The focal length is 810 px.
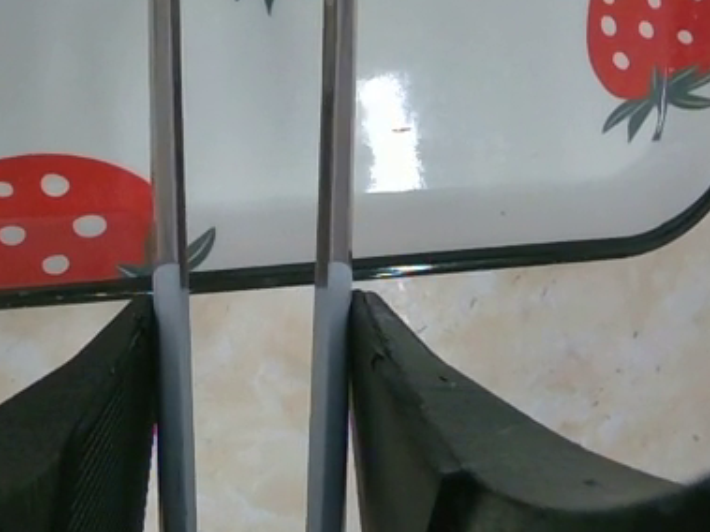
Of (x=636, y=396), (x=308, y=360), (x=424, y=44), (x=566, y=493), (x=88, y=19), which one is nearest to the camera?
(x=566, y=493)

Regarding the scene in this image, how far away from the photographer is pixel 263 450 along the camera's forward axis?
0.893 ft

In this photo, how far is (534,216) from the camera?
271mm

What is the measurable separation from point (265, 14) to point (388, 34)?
0.04 m

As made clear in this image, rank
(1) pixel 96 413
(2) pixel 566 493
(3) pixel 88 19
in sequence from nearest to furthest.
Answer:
(2) pixel 566 493
(1) pixel 96 413
(3) pixel 88 19

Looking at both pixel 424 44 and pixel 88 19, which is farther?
pixel 424 44

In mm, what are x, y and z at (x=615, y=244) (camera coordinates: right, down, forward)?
(82, -7, 271)

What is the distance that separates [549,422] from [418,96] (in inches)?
5.13

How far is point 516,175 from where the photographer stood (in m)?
0.27

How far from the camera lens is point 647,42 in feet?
0.88

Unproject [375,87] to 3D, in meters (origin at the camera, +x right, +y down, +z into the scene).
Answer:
(0.006, -0.054, 0.245)

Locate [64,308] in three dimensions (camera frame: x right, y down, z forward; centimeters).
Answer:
(-8.8, 1.3, 23.8)

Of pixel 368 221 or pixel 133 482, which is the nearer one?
pixel 133 482

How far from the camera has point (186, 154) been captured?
0.23 meters

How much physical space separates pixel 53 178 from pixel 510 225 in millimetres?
143

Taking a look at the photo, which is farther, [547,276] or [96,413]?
[547,276]

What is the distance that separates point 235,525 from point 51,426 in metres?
0.21

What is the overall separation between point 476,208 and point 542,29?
0.195ft

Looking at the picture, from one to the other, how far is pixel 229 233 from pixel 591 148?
12.2 cm

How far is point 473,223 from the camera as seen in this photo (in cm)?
26.5

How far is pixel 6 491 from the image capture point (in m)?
0.06

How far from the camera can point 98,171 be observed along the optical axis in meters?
0.23

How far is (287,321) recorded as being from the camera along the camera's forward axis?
0.858 feet
